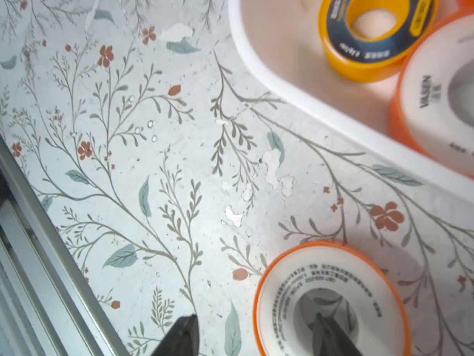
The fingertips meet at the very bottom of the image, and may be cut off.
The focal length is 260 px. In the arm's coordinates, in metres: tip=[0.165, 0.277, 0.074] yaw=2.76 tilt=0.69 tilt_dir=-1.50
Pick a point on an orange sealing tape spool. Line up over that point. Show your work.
Orange sealing tape spool: at (323, 278)
Going straight down, the gripper lands at: (281, 305)
Error right in the picture ≈ 0.021 m
Error up in the picture ≈ 0.013 m
Picture right, in the arm's axes = (cos(yaw), sin(yaw)) = (cos(2.76), sin(2.76)) = (-0.928, 0.372)
Picture up, in the arm's axes = (-sin(yaw), cos(yaw)) = (-0.372, -0.928)
Move = error right × picture right + error up × picture up = 0.021 × (-0.928, 0.372) + 0.013 × (-0.372, -0.928) = (-0.024, -0.004) m
New position = tip + move = (0.165, 0.277) + (-0.024, -0.004) = (0.141, 0.273) m
Length of the move = √((-0.024)² + (-0.004)²) = 0.024 m
Lined up already (within 0.02 m)? 0.024 ≥ 0.02, so no
